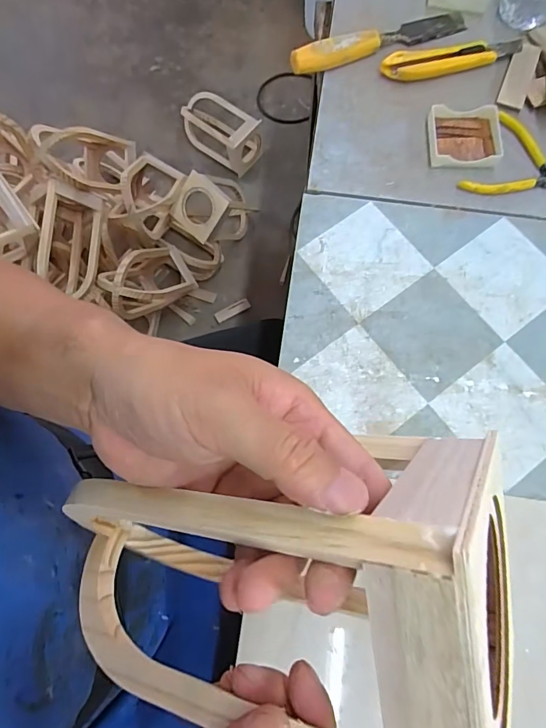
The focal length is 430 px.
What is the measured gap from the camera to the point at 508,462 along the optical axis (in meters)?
0.408

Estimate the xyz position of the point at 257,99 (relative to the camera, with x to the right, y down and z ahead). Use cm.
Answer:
(-5.0, -85.0, 139.3)

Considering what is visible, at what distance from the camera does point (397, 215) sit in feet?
1.578

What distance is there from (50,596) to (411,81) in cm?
62.7

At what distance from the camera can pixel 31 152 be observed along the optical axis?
0.857 meters

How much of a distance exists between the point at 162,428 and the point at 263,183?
1.319m

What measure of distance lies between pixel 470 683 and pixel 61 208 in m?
1.133

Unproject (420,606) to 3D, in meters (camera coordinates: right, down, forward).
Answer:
(0.047, 0.078, 0.139)

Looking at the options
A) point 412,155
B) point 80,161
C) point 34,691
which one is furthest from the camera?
point 80,161

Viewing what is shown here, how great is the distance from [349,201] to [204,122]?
1.035m

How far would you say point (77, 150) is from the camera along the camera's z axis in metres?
1.244

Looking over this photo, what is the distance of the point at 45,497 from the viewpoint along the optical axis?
12.20 inches

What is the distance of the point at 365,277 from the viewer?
18.14 inches

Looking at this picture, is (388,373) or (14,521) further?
(388,373)

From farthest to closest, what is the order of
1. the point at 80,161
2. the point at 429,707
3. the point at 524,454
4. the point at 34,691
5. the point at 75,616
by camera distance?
the point at 80,161 → the point at 524,454 → the point at 75,616 → the point at 34,691 → the point at 429,707

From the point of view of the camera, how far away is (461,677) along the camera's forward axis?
13.6cm

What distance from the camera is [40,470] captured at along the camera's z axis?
1.071ft

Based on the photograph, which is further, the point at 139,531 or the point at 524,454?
the point at 524,454

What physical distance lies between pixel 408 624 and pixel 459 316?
370mm

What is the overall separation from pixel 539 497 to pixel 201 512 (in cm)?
35.1

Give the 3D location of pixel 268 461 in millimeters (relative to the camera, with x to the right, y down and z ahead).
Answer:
(-2, 36, 157)

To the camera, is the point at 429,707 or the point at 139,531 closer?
the point at 429,707

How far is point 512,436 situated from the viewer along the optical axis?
0.414 m
